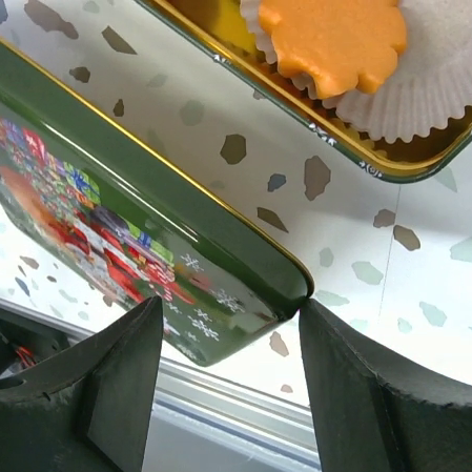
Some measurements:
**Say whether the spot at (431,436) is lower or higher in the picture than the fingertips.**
lower

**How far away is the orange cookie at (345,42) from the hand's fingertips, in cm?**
9.2 cm

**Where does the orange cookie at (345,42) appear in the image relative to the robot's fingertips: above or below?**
above

